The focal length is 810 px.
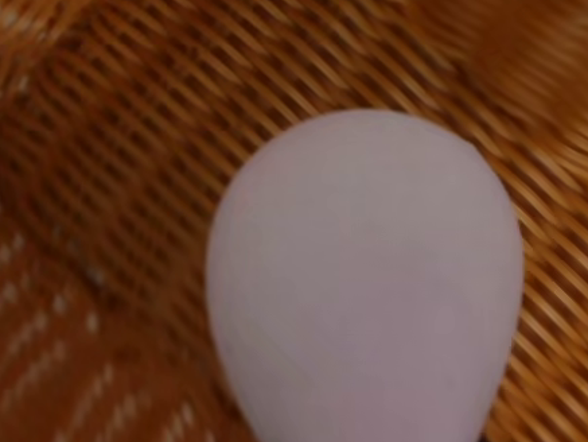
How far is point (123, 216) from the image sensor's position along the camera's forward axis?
22.3cm

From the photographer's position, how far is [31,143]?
22.5 centimetres

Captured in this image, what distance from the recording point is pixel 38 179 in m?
0.225

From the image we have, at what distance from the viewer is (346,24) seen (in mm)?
220

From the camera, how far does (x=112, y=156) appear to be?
0.732ft

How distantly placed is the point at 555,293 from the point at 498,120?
0.158ft

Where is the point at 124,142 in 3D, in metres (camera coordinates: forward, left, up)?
(0.223, 0.046, 0.021)

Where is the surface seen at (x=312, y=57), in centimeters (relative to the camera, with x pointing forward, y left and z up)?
(21.8, -0.5, 4.4)

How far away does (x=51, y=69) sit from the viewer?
22.5 cm

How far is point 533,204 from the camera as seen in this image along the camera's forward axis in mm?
213

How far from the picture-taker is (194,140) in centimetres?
22.1

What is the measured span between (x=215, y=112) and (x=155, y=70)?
20mm

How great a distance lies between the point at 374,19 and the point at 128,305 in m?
0.102
